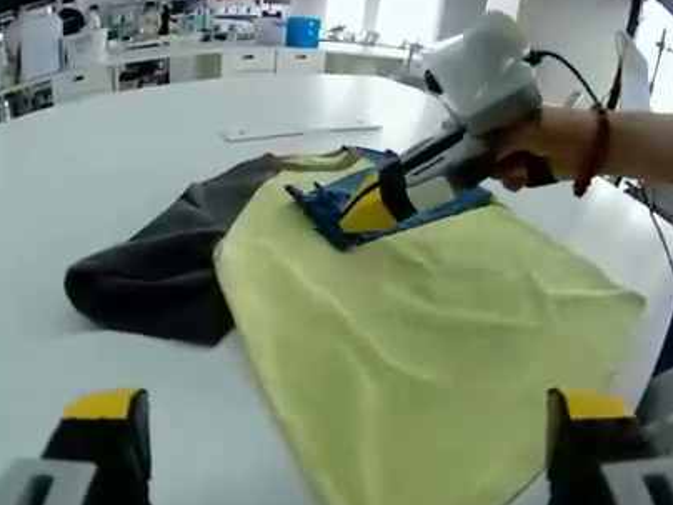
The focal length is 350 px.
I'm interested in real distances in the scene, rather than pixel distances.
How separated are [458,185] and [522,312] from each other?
12.2 cm

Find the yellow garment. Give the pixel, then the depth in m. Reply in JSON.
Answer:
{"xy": [415, 339], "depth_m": 0.234}

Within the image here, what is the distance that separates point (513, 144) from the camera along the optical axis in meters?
0.22

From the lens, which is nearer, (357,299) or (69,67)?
(357,299)

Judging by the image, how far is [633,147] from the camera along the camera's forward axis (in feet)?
0.57

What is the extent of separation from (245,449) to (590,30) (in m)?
5.19

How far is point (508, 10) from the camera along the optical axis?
3.25 meters

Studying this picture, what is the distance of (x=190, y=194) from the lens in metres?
0.35

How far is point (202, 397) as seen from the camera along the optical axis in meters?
0.18

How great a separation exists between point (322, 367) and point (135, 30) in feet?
20.01

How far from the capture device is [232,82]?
935 mm

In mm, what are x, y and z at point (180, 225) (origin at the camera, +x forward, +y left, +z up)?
(296, 141, 24)

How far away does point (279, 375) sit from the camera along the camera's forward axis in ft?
0.66

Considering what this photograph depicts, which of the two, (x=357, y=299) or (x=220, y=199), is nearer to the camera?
(x=357, y=299)

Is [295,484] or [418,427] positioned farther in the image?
[418,427]

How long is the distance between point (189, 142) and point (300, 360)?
1.427ft

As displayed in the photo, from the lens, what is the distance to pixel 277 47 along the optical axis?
7.305ft

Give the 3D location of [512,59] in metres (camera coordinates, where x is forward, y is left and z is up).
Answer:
(0.182, -0.113, 0.125)
